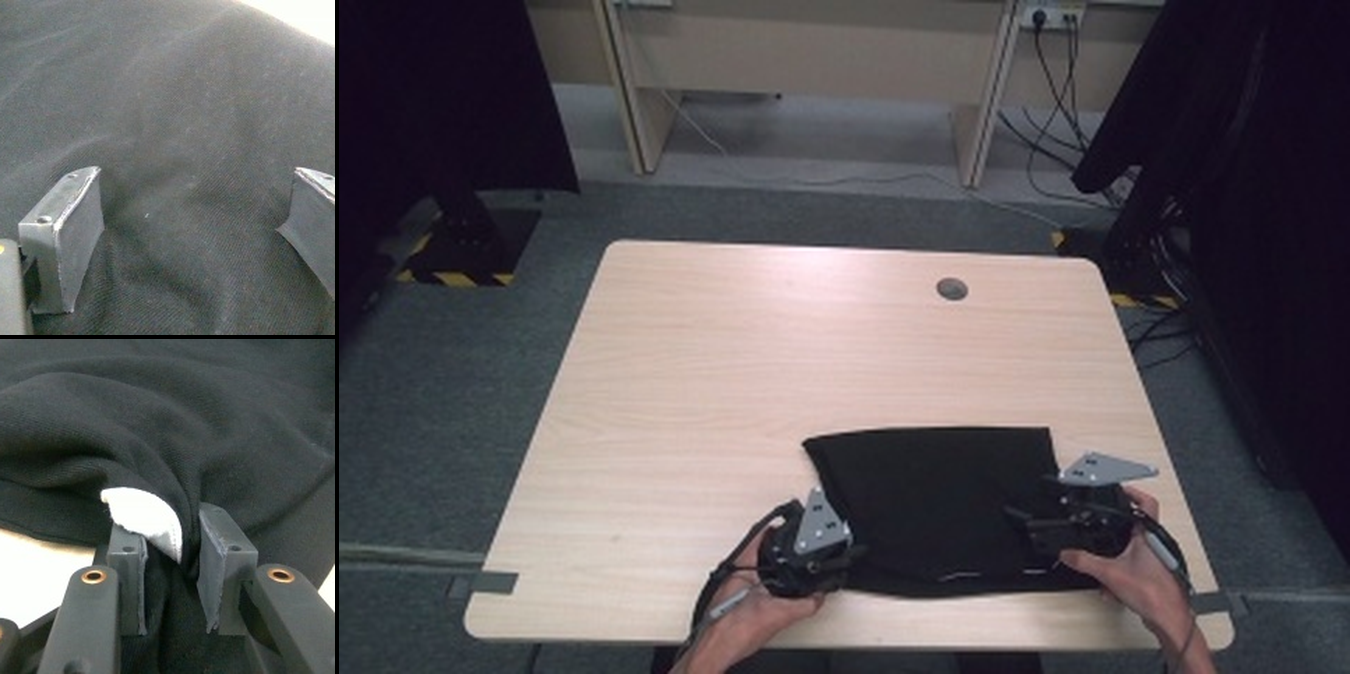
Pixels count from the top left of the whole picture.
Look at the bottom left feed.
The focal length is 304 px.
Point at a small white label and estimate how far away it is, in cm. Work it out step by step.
Position in the image: (144, 521)
Edge pixels: (103, 490), (182, 537)
Size in pixels = sqrt((182 - 103)**2 + (537 - 490)**2) = 92 px
Physical size ~ 3.0 cm
Depth = focal length * physical size / size in pixels = 304 * 3.0 / 92 = 9.9 cm
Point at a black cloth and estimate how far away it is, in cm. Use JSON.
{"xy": [141, 429], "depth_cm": 14.1}
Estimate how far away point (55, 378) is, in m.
0.150
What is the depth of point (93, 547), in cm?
12.1
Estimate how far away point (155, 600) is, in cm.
9.0
